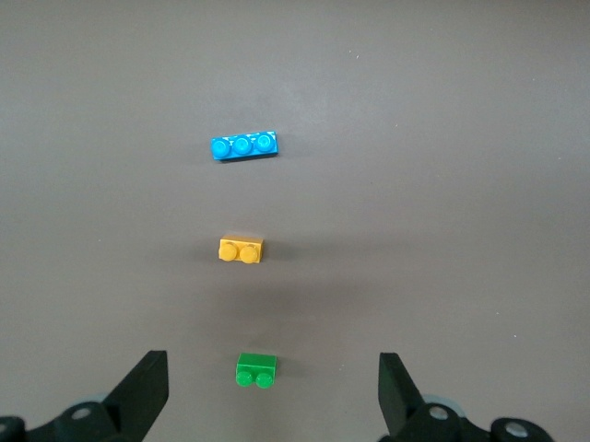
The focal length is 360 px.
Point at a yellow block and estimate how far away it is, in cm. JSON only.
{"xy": [244, 249], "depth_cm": 53.5}
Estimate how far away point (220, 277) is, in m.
0.589
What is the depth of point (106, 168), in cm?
55.8
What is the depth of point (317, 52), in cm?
53.4
